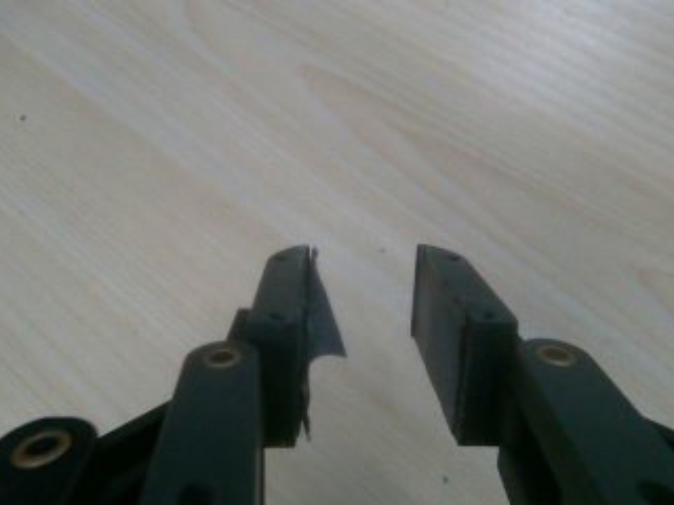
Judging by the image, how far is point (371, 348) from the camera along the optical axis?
14.8 centimetres

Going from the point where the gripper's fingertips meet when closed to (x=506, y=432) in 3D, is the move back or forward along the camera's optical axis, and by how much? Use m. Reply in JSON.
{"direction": "back", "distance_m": 0.038}

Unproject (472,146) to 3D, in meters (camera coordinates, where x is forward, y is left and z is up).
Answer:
(0.174, -0.051, 0.040)

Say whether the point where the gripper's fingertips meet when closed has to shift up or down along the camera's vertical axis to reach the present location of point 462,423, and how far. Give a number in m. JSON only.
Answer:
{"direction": "down", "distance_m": 0.022}

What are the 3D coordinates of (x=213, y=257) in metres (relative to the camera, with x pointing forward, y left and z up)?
(0.160, 0.044, -0.002)

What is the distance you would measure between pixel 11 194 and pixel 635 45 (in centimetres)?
25.6

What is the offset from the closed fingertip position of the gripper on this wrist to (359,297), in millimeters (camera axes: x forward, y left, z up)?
(42, -2, -7)

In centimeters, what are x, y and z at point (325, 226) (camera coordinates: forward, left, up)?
(16.4, 0.4, 0.9)

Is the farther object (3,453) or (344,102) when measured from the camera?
(344,102)

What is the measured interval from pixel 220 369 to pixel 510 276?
11.6 cm

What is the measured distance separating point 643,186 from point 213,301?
158mm

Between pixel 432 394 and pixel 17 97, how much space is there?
20.4 centimetres

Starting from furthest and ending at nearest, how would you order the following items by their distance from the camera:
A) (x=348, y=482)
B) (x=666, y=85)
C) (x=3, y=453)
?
(x=666, y=85) > (x=348, y=482) > (x=3, y=453)

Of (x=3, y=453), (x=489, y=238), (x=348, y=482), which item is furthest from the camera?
(x=489, y=238)

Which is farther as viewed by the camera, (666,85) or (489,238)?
(666,85)

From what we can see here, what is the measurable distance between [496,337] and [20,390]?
15.1cm

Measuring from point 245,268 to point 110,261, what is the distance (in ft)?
0.162

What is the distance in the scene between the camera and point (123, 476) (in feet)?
0.205

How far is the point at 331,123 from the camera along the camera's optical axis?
0.180 metres

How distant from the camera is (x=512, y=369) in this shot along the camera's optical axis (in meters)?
0.074

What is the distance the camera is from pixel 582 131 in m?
0.176

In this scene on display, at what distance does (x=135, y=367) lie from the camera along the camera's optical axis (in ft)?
0.483

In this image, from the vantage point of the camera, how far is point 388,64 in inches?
7.46

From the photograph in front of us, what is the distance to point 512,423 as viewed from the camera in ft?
0.240

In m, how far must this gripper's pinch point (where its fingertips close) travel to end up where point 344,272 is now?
0.045

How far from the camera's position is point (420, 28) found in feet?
0.643
